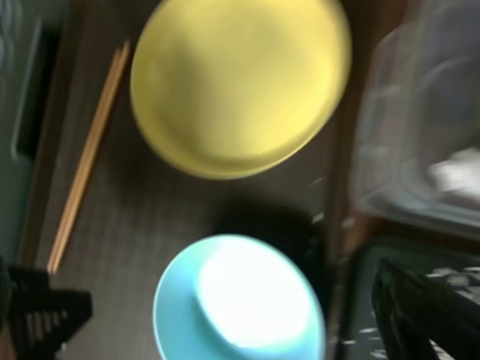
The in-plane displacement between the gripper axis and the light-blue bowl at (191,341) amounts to 0.003 m right and 0.181 m down.
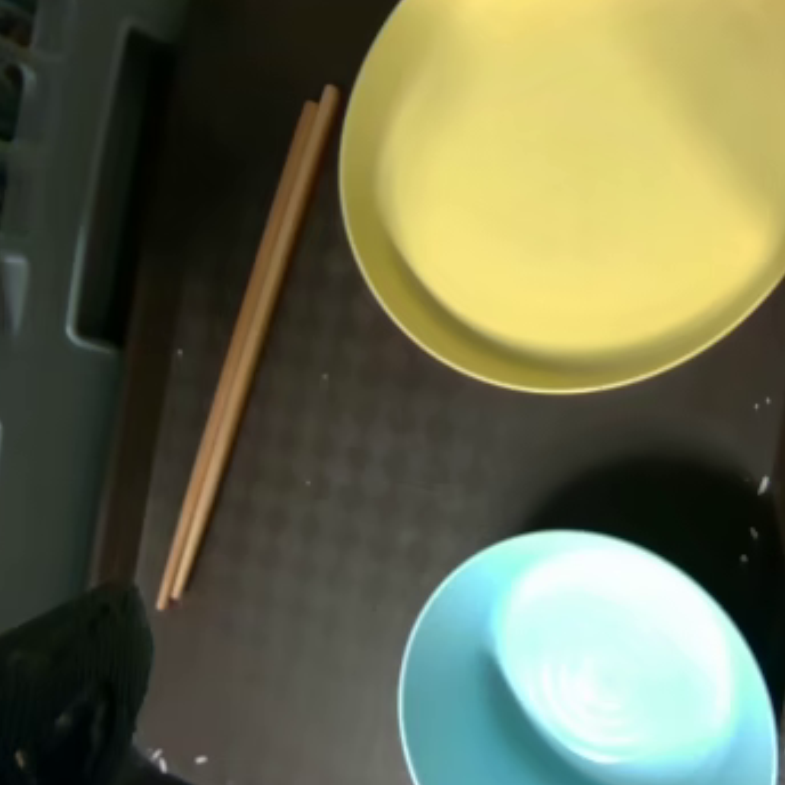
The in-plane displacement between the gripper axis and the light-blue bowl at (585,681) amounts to 0.029 m right and 0.142 m down.
